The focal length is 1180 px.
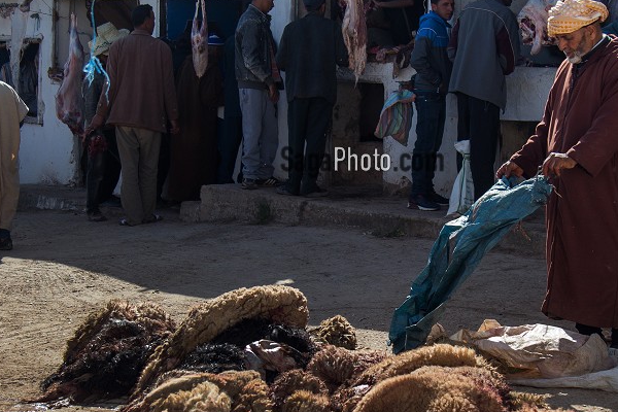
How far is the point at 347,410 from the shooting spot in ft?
15.9

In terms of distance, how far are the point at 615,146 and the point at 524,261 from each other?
10.7 feet

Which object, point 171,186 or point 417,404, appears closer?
point 417,404

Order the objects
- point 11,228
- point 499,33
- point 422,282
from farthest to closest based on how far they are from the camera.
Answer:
point 11,228, point 499,33, point 422,282

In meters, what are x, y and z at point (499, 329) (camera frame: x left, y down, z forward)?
(-0.90, 0.58, 5.56)

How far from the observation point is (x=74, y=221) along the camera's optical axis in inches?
486

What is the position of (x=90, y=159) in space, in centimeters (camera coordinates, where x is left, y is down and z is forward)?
(226, -49, 1229)

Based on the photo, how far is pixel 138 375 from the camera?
6002mm

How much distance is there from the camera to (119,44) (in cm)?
1140

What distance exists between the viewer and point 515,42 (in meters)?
9.36

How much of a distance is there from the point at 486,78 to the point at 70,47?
6.87 meters

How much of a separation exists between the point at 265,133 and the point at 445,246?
628 centimetres

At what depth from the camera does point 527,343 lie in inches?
210

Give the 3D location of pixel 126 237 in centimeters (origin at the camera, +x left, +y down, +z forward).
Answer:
(168, 29, 1097)

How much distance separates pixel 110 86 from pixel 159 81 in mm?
466

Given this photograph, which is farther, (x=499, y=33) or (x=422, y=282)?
(x=499, y=33)

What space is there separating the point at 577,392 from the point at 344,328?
1.30 m

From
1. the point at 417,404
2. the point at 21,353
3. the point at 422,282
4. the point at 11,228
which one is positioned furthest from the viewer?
the point at 11,228

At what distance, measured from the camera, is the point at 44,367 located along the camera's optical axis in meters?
6.82

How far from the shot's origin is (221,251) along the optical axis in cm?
972

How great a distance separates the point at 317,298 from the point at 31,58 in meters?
9.37

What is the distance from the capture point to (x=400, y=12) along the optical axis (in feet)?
38.9

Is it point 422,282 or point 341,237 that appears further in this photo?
point 341,237
